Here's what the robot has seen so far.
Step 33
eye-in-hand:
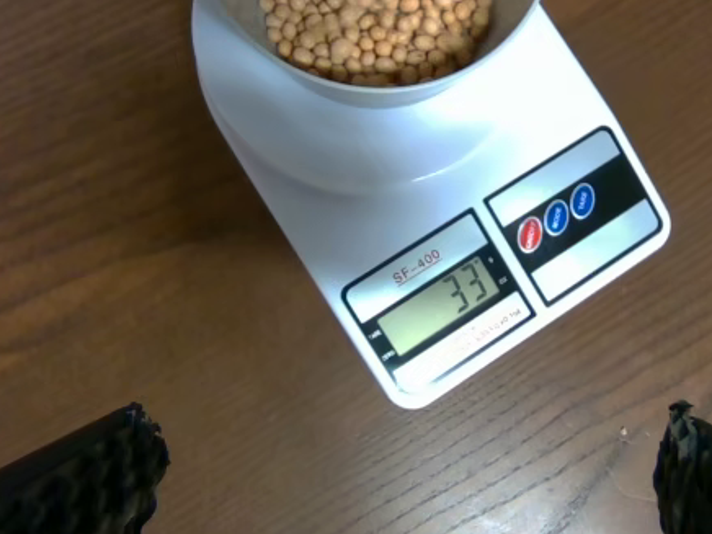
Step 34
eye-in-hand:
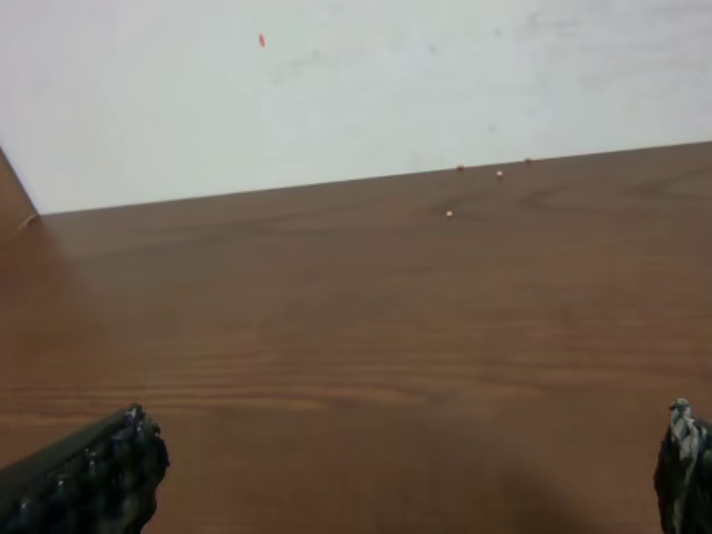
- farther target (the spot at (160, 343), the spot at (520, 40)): the spot at (520, 40)
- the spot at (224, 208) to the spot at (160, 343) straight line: 9.2 inches
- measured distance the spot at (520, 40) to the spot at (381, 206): 8.6 inches
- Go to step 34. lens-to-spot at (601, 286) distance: 14.4 inches
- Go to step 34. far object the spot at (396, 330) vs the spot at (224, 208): the spot at (224, 208)
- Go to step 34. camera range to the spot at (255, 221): 22.5 inches
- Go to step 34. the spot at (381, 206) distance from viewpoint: 21.5 inches
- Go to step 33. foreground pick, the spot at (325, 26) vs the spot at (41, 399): the spot at (325, 26)
